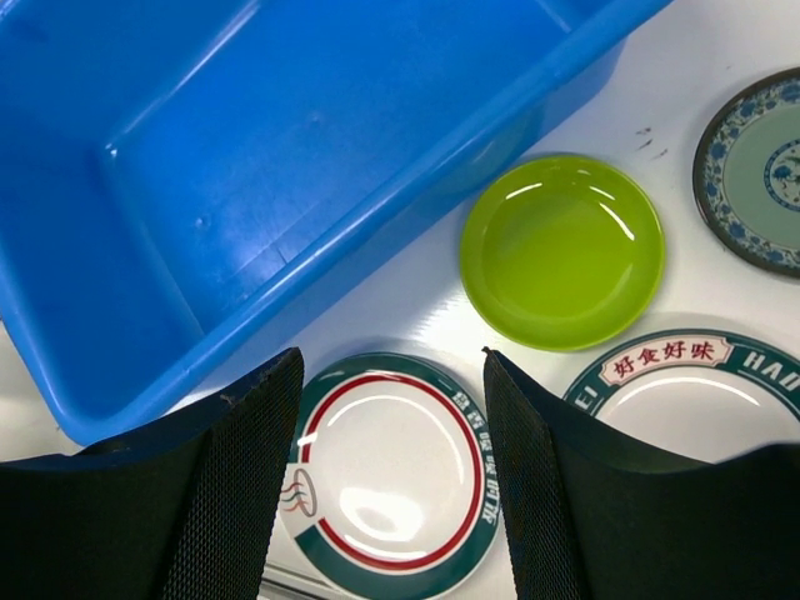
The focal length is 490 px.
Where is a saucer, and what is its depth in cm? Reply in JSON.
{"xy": [748, 153], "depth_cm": 34.9}
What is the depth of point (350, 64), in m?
0.457
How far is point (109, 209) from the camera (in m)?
0.506
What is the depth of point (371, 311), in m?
0.430
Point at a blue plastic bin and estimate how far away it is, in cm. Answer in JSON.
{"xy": [215, 161], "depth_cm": 49.5}
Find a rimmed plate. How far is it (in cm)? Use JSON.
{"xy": [390, 500], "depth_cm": 40.7}
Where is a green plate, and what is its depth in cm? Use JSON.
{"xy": [563, 243], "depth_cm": 38.4}
